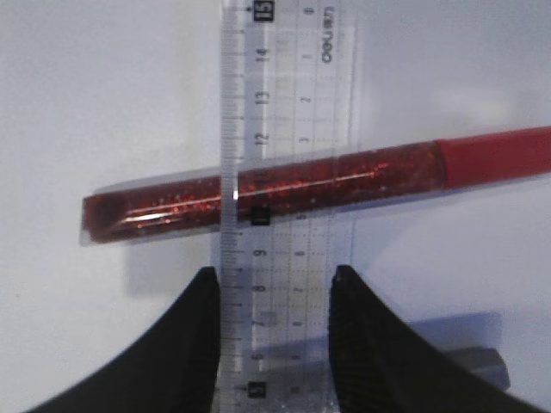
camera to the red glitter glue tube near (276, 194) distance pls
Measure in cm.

~11.0 cm

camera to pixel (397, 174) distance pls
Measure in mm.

~112 mm

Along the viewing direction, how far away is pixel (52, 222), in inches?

~5.0 in

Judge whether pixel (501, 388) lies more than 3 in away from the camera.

yes

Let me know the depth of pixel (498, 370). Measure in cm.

~12.3 cm

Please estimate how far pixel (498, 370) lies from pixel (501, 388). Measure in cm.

~0.6 cm

